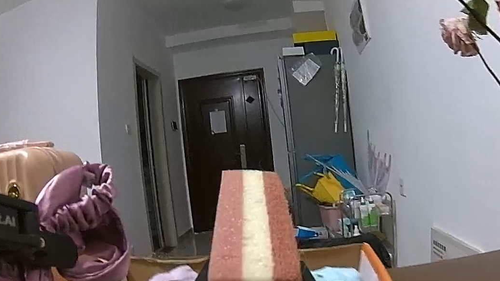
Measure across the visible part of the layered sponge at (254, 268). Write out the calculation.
Actual span ≈ 2.9 cm
Opposite edges: (208, 268), (300, 268)
Apparent span = 300 − 208 = 92 px
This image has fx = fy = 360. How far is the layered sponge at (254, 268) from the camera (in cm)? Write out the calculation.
Distance = focal length × actual span / apparent span = 360 × 2.9 / 92 = 11.3 cm
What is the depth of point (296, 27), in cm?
361.4
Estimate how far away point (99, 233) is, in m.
0.210
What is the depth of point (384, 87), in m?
1.837
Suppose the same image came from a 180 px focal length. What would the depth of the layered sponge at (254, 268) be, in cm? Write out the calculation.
Distance = focal length × actual span / apparent span = 180 × 2.9 / 92 = 5.7 cm
